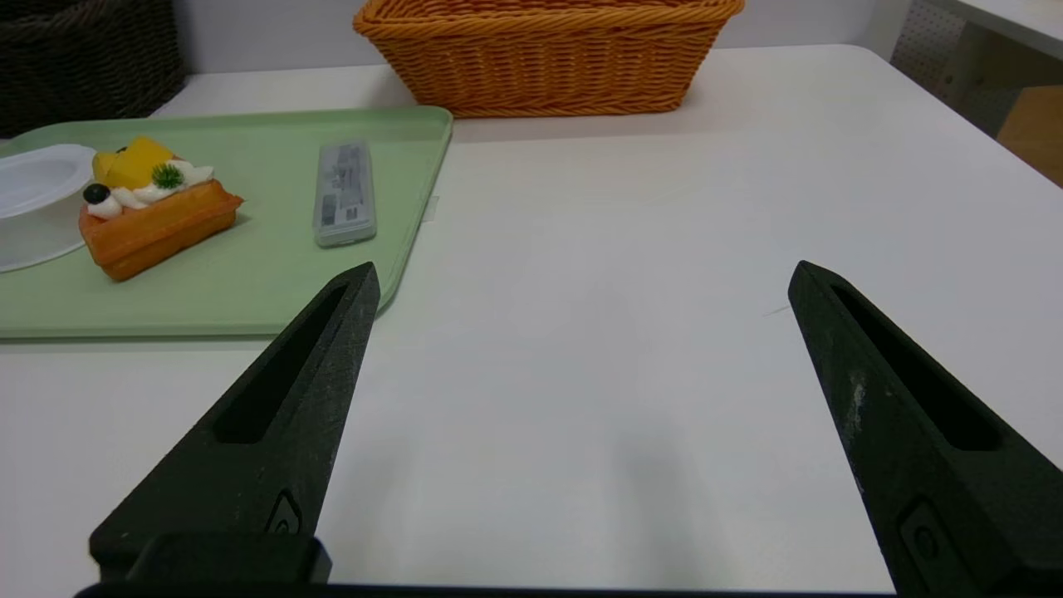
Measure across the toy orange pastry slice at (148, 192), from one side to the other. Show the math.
Actual size ≈ 6.3 cm
Opposite edges: (126, 148), (178, 250)
Apparent size = √((178 - 126)² + (250 - 148)²) = 114 px
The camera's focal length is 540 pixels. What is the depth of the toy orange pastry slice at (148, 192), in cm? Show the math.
Distance from the camera = focal length · actual size / apparent size = 540 · 6.3 / 114 = 29.8 cm
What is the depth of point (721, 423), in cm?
21.7
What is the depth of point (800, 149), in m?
0.386
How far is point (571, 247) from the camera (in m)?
0.311
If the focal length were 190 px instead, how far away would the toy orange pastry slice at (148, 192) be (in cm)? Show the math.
Distance from the camera = focal length · actual size / apparent size = 190 · 6.3 / 114 = 10.5 cm
